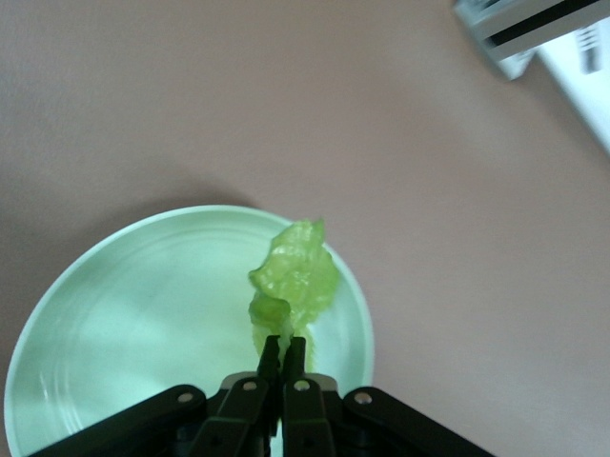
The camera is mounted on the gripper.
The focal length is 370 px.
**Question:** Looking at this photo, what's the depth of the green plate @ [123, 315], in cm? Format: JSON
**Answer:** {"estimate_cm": 19.8}

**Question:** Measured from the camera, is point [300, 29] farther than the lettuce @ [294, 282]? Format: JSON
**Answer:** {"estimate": true}

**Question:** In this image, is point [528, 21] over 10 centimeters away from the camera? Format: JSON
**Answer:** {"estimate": true}

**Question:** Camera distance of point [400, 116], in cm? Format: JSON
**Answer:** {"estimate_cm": 26.5}

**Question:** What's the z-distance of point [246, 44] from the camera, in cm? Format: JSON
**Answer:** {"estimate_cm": 22.1}

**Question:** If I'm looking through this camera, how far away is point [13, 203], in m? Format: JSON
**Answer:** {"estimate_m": 0.185}

